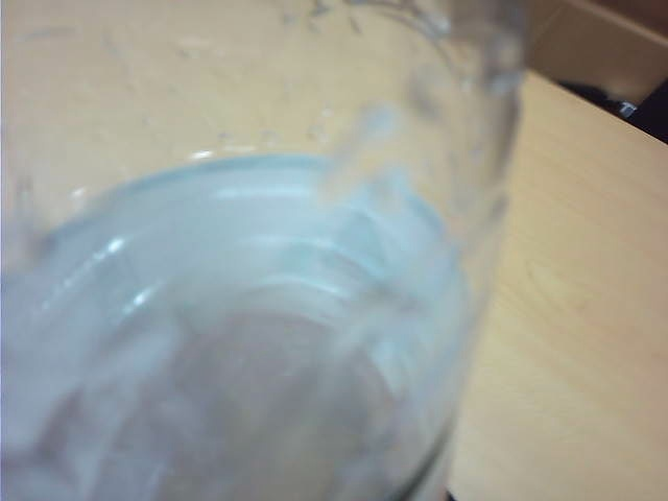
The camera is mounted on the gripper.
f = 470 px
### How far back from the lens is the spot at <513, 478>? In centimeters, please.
21.8

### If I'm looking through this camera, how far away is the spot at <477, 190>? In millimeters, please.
384

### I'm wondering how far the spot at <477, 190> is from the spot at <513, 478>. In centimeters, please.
22.8

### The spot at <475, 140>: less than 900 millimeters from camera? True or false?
true

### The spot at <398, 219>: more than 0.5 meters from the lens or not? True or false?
false

